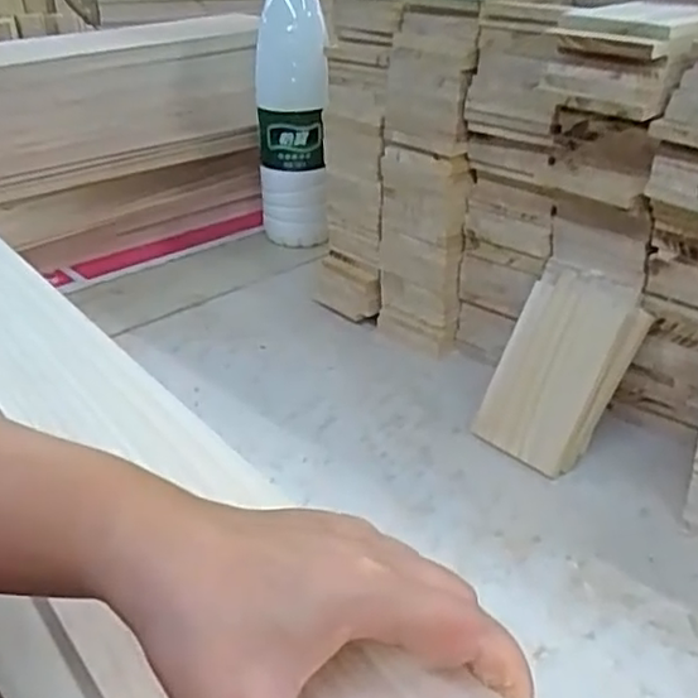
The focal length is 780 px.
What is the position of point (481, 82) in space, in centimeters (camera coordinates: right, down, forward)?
(9.7, -19.7, 56.7)

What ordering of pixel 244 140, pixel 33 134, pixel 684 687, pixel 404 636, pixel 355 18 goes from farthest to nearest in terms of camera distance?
pixel 244 140 > pixel 33 134 > pixel 355 18 > pixel 684 687 > pixel 404 636

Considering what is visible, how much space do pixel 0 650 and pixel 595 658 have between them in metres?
0.324

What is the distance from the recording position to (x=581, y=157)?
1.752 ft

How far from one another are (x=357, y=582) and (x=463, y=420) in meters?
0.380

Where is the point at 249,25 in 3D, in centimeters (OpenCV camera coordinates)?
(-12.6, -40.7, 95.4)

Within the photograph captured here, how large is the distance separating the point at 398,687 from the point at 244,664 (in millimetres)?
58

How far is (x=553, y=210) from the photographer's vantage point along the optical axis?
583 mm

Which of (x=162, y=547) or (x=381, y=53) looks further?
(x=381, y=53)

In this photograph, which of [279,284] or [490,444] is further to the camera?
[279,284]

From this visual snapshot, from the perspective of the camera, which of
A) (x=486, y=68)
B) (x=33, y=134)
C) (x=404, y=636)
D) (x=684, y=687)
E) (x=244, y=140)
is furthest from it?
(x=244, y=140)

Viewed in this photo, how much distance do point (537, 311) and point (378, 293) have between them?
0.190 meters

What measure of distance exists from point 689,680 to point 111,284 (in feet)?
2.103

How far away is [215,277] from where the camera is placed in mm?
849

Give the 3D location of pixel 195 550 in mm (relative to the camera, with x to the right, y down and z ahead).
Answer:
(-47, 61, 239)

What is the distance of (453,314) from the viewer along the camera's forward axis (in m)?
0.677

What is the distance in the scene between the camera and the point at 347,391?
65.2 cm

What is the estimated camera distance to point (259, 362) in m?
0.697

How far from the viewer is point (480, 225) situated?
0.624 meters

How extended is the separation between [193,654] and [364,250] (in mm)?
534

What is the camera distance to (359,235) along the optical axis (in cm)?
71.9

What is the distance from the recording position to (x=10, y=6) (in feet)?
7.296

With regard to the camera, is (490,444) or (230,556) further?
(490,444)
